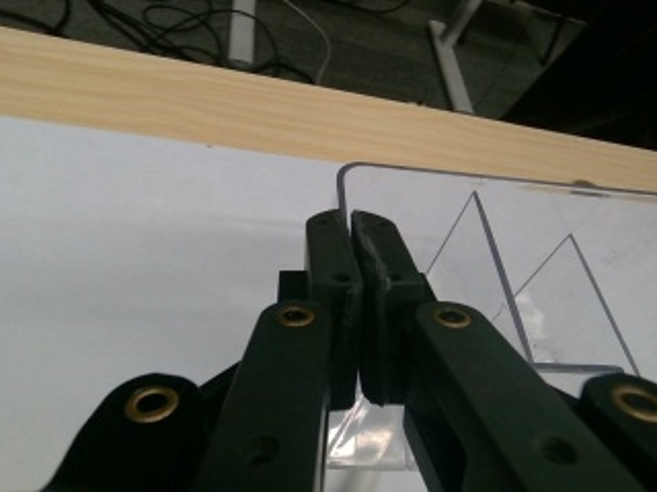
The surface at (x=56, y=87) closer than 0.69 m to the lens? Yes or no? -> Yes
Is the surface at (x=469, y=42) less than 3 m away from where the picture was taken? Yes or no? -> Yes
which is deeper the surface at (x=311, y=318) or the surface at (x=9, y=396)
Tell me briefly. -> The surface at (x=9, y=396).
